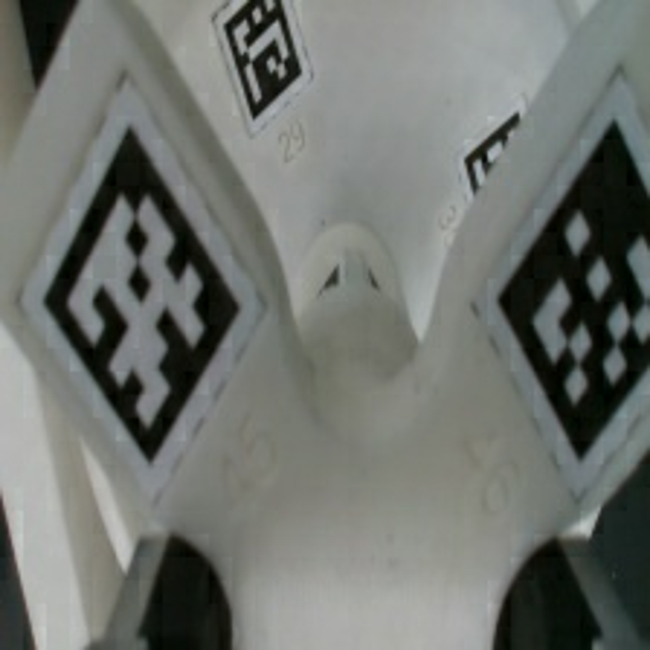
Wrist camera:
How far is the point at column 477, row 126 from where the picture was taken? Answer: The camera is 6.5 in from the point at column 477, row 126.
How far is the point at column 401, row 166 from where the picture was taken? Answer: The camera is 6.6 in from the point at column 401, row 166.
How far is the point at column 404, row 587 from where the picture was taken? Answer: The camera is 2.7 in from the point at column 404, row 587.
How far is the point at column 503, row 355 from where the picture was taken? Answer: The camera is 2.5 in from the point at column 503, row 355.
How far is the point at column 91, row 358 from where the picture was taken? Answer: The camera is 2.5 in from the point at column 91, row 358.
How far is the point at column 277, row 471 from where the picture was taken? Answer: The camera is 2.6 in from the point at column 277, row 471.
